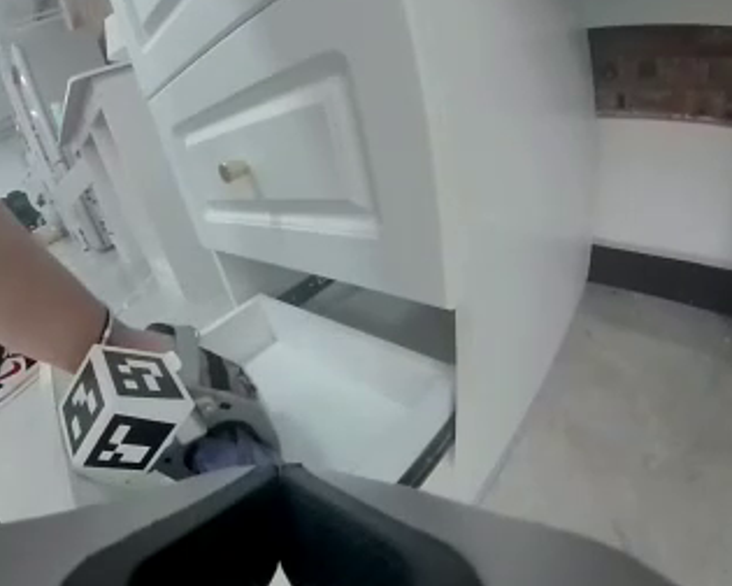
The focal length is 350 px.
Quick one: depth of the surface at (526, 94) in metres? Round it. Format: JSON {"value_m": 0.29}
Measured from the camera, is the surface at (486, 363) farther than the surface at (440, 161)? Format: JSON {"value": true}
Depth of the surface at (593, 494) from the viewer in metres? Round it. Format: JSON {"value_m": 0.39}
